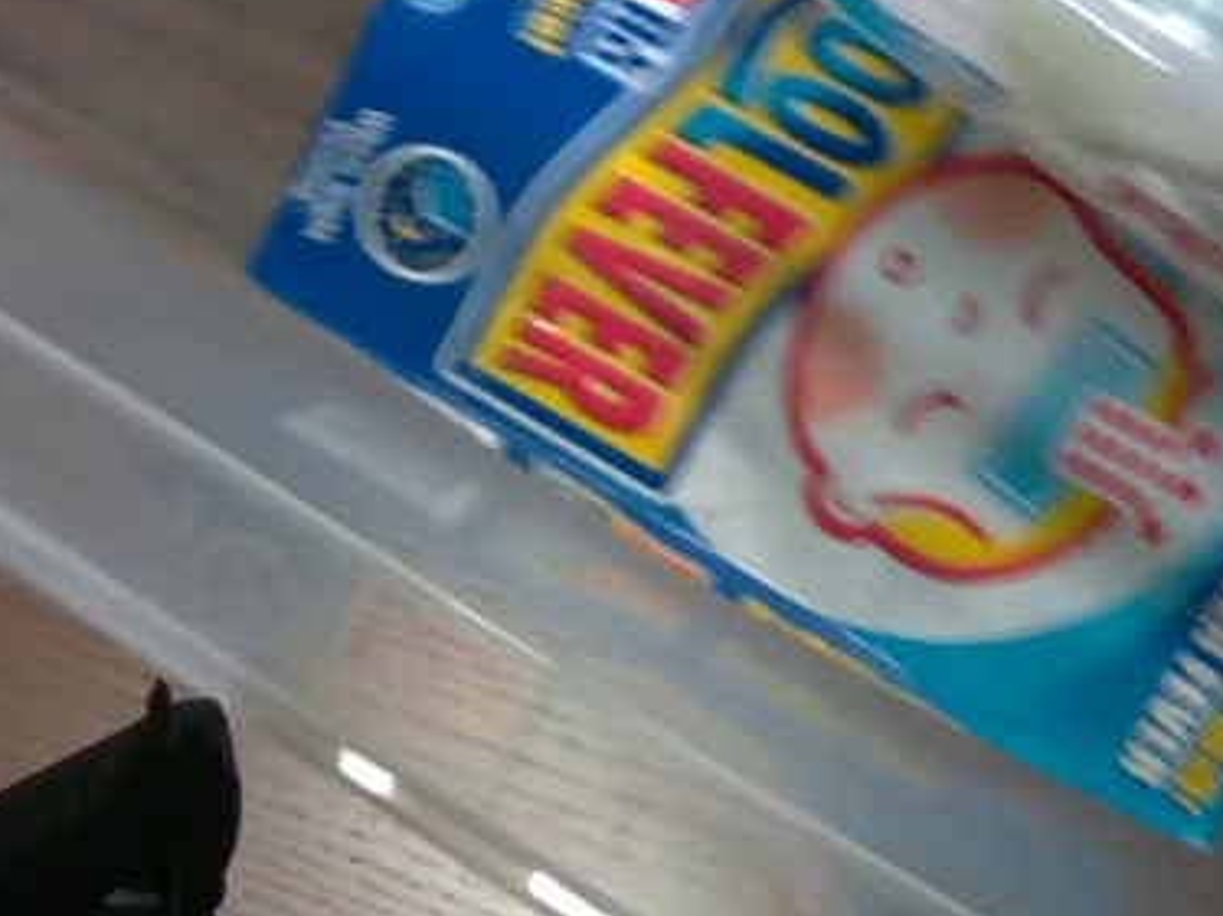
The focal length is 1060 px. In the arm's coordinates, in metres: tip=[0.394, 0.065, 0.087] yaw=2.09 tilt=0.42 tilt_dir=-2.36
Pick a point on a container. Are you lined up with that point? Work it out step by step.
Container: at (31, 83)
Spot straight below the gripper: (809, 630)
Offset right in the image ≈ -0.156 m
Offset up in the image ≈ 0.094 m
Image right, in the arm's axes = (cos(yaw), sin(yaw)) = (cos(2.09), sin(2.09)) = (-0.496, 0.868)
Image up, in the arm's axes = (-sin(yaw), cos(yaw)) = (-0.868, -0.496)
Move = offset right · image right + offset up · image up = -0.156 · (-0.496, 0.868) + 0.094 · (-0.868, -0.496) = (-0.004, -0.182) m
Target = tip + move = (0.394, 0.065) + (-0.004, -0.182) = (0.390, -0.117) m
Length of the move = √((-0.004)² + (-0.182)²) = 0.182 m
Lined up (within 0.02 m)? 0.182 ≥ 0.02, so no
